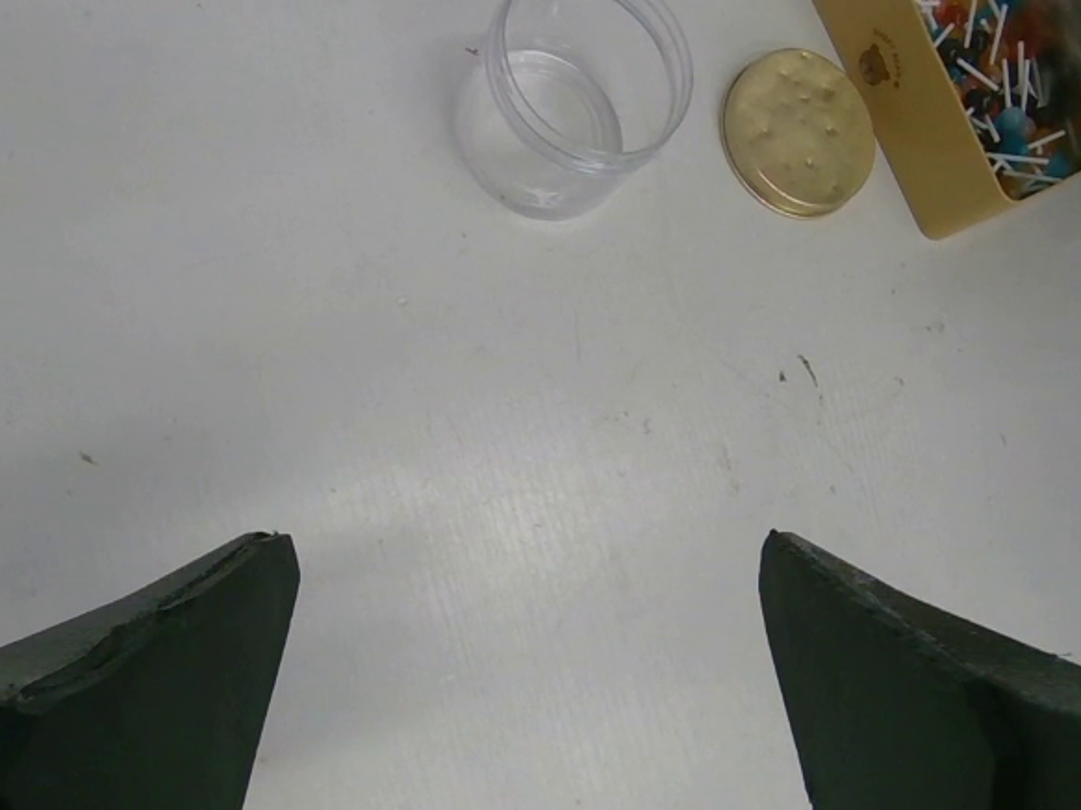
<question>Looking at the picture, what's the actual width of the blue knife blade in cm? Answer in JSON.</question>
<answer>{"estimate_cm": null}</answer>
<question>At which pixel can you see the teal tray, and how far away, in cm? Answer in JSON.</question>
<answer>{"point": null, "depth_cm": null}</answer>
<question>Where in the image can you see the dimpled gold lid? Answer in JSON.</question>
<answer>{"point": [798, 130]}</answer>
